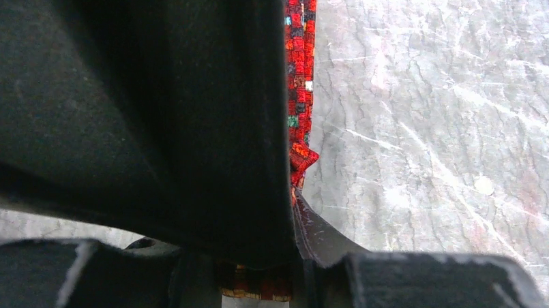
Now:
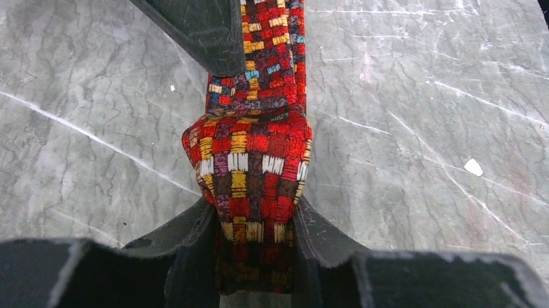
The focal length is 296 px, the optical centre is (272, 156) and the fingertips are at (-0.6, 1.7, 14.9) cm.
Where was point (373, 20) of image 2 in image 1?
[389, 8]
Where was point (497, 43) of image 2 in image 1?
[527, 38]
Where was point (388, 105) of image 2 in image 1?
[400, 115]
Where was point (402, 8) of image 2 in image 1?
out of view
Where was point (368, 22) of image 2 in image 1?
[384, 10]
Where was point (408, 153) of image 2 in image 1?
[417, 171]
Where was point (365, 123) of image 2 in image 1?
[374, 137]
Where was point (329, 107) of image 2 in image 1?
[336, 118]
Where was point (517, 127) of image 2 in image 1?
[536, 139]
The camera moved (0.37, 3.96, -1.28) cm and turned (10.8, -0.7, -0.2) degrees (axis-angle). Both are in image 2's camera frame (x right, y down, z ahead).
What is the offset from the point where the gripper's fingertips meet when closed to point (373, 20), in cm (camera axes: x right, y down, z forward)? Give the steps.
Match in image 1: (389, 8)
Lens distortion: small
Corrected for the turn = (389, 8) rotated by (-10.8, 0.7, 0.2) degrees = (385, 72)
Parallax in y = 72 - 20 = 52 px
Pixels from centre = 72 - 156 = -84 px
Depth = (focal length * move down - pixels from centre * move ahead) / parallax = (296 * 3.96 - (-84) * (-1.28)) / 52 = (1172.16 - 107.52) / 52 = 1064.64 / 52 = 20.5 cm
Right of the camera ~ 7.1 cm
Down from the camera ~ -9.5 cm
Offset = (right, down, depth) - fingertips = (7.1, -9.5, 20.5) - (-0.6, 1.7, 14.9) = (7.7, -11.2, 5.6) cm
Between the fingers? no
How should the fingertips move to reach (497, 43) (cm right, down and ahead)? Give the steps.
Match in image 1: (527, 38)
Lens distortion: small
Corrected for the turn = (527, 38) rotated by (-10.8, 0.7, 0.2) degrees = (520, 99)
Parallax in y = 99 - 43 = 56 px
Pixels from centre = 99 - 156 = -57 px
Depth = (focal length * move down - pixels from centre * move ahead) / parallax = (296 * 3.96 - (-57) * (-1.28)) / 56 = (1172.16 - 72.96) / 56 = 1099.2 / 56 = 19.6 cm
Right of the camera ~ 15.2 cm
Down from the camera ~ -7.6 cm
Offset = (right, down, depth) - fingertips = (15.2, -7.6, 19.6) - (-0.6, 1.7, 14.9) = (15.8, -9.3, 4.7) cm
Between the fingers? no
